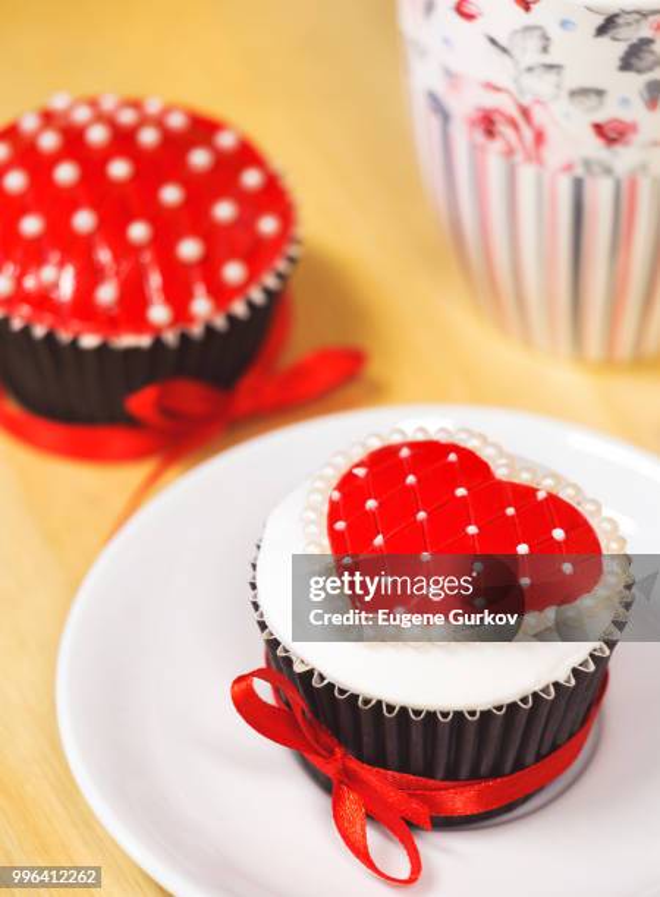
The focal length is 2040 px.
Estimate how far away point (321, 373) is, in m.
0.49
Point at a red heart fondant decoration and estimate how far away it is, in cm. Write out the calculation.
Pixel: (459, 516)
Opposite edges: (336, 484), (600, 551)
Size in the image = sqrt((600 - 336)**2 + (551 - 484)**2) = 272 px
Physical size ~ 5.0 cm
Depth = focal length * physical size / size in the image = 2040 * 5.0 / 272 = 37.5 cm
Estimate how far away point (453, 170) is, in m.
0.47
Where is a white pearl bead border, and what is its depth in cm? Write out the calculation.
Pixel: (502, 471)
Opposite edges: (329, 462), (628, 565)
Size in the image = sqrt((628 - 329)**2 + (565 - 462)**2) = 316 px
Physical size ~ 5.9 cm
Depth = focal length * physical size / size in the image = 2040 * 5.9 / 316 = 38.1 cm
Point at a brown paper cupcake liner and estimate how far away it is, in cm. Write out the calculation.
Pixel: (448, 729)
Opposite edges: (269, 661), (571, 735)
Size in the image = sqrt((571 - 269)**2 + (735 - 661)**2) = 311 px
Physical size ~ 5.7 cm
Depth = focal length * physical size / size in the image = 2040 * 5.7 / 311 = 37.4 cm
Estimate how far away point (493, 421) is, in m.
0.44
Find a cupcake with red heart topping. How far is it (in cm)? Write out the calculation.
Pixel: (449, 677)
Opposite edges: (314, 481), (581, 724)
Size in the image = sqrt((581 - 314)**2 + (724 - 481)**2) = 361 px
Physical size ~ 6.6 cm
Depth = focal length * physical size / size in the image = 2040 * 6.6 / 361 = 37.3 cm
